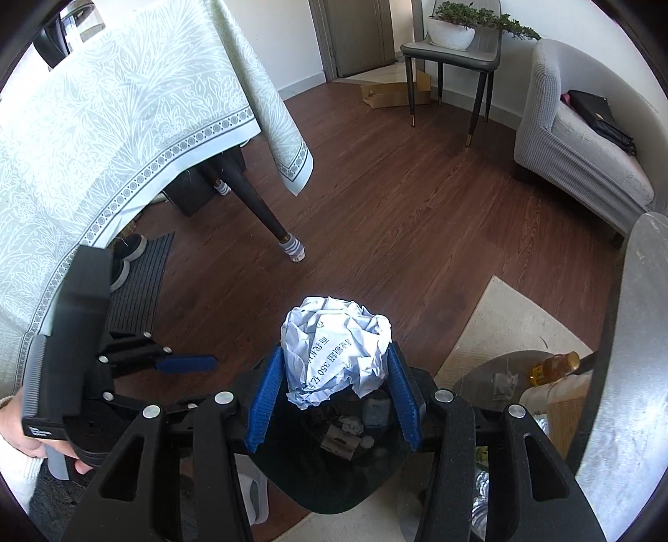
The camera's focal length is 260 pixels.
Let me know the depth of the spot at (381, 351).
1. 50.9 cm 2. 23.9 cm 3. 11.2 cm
3
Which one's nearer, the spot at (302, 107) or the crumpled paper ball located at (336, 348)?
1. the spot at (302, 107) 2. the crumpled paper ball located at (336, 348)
2
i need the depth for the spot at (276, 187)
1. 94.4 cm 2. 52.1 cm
1
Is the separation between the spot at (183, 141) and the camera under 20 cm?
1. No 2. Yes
1
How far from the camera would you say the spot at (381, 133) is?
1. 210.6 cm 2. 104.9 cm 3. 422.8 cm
2
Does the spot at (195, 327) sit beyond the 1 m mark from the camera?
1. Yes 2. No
2
